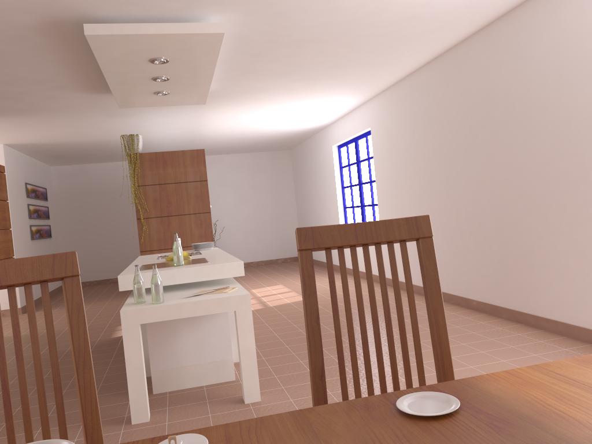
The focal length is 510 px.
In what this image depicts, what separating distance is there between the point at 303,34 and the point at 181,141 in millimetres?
5210

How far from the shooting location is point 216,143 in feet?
31.0

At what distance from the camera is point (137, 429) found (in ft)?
9.21

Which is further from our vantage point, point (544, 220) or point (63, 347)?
point (63, 347)

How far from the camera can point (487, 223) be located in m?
4.57

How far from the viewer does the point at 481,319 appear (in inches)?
177

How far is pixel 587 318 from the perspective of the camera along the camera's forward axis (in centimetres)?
355

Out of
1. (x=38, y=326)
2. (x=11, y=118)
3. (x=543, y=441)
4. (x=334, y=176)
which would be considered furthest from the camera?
(x=334, y=176)

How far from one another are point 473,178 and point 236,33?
2466mm

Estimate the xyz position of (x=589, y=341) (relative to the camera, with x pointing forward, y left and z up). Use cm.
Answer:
(354, -203, -82)

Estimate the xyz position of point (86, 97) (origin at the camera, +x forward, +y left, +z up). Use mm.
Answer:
(5330, 2179, 1295)

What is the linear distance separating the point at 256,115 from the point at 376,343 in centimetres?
629

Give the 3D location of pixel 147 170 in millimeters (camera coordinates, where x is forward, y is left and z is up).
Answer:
(6266, 1819, 632)

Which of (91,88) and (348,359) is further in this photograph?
(91,88)

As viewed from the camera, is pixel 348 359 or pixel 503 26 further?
pixel 503 26

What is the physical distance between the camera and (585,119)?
3.40 metres

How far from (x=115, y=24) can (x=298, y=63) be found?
1970 millimetres

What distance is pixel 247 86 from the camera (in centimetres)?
553

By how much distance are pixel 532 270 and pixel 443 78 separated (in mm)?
2098

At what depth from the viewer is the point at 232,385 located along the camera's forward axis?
11.1 ft

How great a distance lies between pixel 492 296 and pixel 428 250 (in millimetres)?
3713

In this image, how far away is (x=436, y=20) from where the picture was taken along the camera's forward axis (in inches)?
160

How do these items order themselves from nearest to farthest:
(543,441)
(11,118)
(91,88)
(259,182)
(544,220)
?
(543,441) → (544,220) → (91,88) → (11,118) → (259,182)
